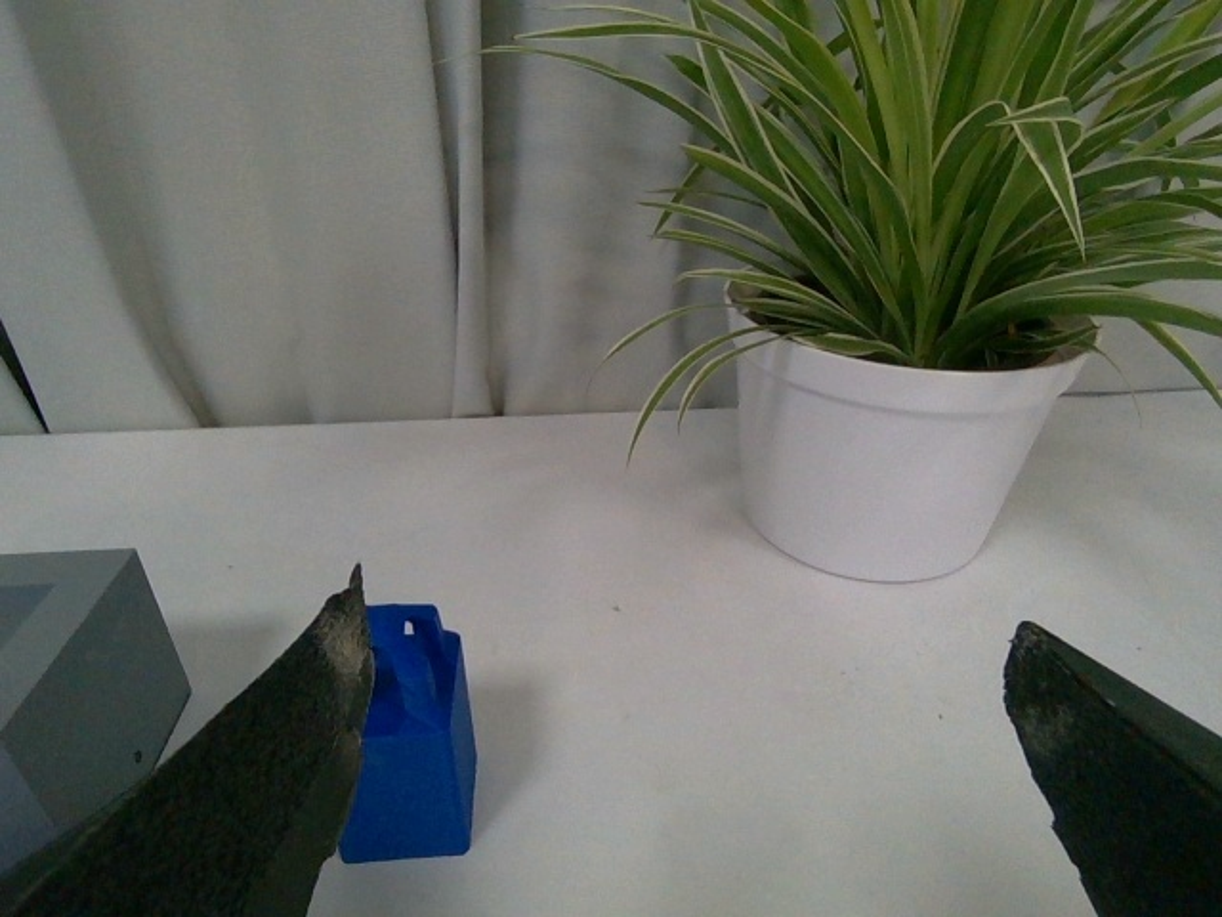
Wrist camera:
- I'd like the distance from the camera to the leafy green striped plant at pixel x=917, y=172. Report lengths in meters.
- 0.317 m
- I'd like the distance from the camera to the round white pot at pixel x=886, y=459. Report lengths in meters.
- 0.358 m
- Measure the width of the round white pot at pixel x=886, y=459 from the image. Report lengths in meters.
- 0.144 m
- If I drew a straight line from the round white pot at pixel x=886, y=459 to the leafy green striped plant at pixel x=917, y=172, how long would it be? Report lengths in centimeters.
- 12.7 cm
